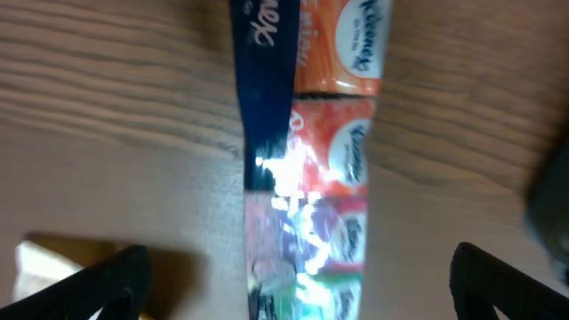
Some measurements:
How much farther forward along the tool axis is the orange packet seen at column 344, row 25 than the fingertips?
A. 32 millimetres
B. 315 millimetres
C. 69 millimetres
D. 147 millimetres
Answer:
C. 69 millimetres
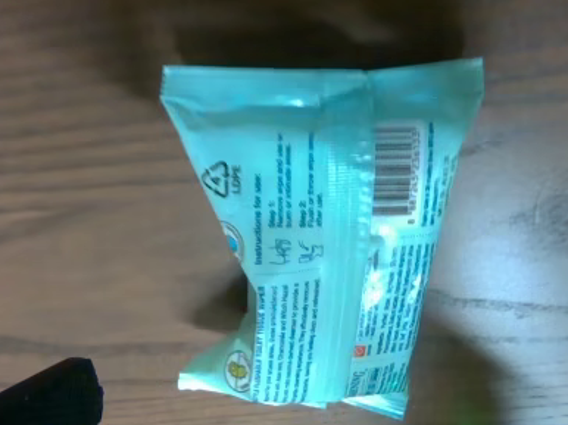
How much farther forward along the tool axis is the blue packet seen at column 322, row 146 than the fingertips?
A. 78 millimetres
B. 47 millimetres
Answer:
B. 47 millimetres
